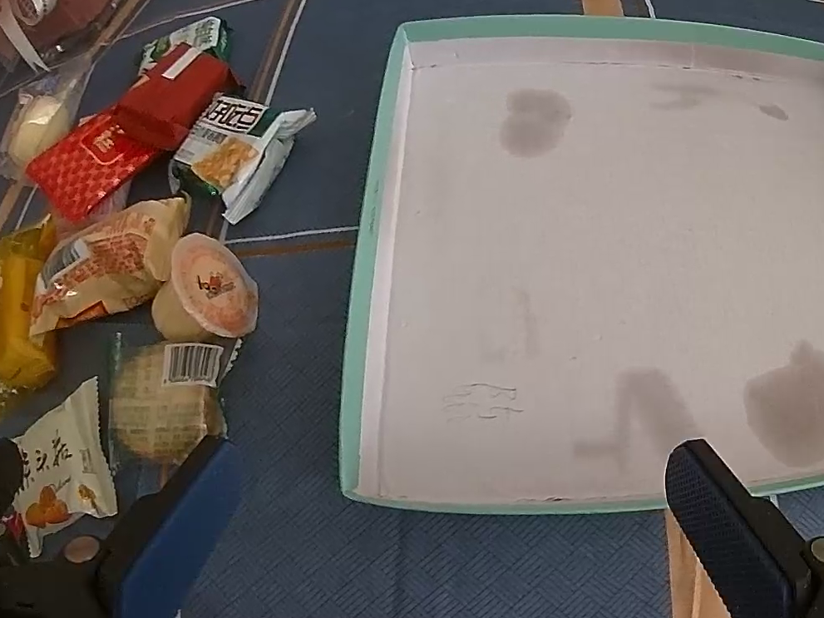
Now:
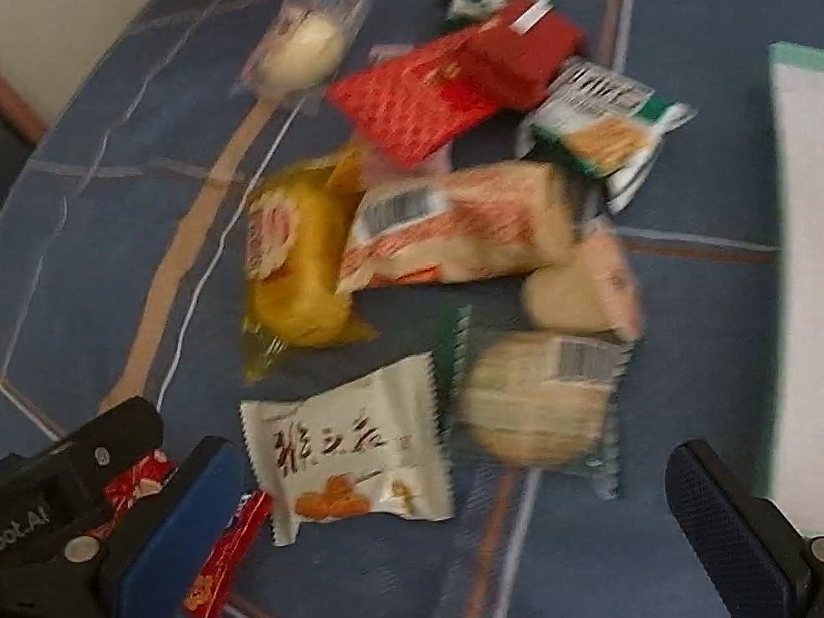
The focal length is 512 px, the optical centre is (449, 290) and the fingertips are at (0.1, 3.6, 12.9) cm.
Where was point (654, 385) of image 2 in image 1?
[269, 376]
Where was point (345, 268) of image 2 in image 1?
[32, 316]
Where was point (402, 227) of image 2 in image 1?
[62, 274]
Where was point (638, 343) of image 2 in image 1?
[244, 339]
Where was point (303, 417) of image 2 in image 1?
[24, 444]
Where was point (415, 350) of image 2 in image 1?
[91, 375]
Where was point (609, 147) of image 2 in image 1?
[223, 167]
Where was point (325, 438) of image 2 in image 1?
[37, 458]
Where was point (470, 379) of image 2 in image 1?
[114, 392]
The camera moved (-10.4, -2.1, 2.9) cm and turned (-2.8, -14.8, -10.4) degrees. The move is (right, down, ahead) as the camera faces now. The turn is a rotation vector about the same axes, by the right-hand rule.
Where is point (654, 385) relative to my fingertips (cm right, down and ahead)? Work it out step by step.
Match in image 1: (269, 376)
Lens distortion: too large to triangulate
Depth by eye: about 18.3 cm
Right of the camera: about 7.9 cm
Down from the camera: about 3.6 cm
Offset = (right, down, depth) - fingertips = (7.9, 3.6, 18.3) - (0.1, 3.6, 12.9) = (7.8, 0.0, 5.4) cm
Between the fingers? no
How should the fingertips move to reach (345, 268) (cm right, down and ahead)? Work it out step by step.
Match in image 1: (32, 316)
Lens distortion: too large to triangulate
Depth by eye: about 20.2 cm
Right of the camera = (x - centre x) * depth / focal length = (345 - 449) * 20.2 / 512 = -4.1 cm
Down from the camera = (y - centre y) * depth / focal length = (268 - 290) * 20.2 / 512 = -0.9 cm
Offset = (right, down, depth) - fingertips = (-4.1, -0.9, 20.2) - (0.1, 3.6, 12.9) = (-4.2, -4.5, 7.3) cm
Between the fingers? no
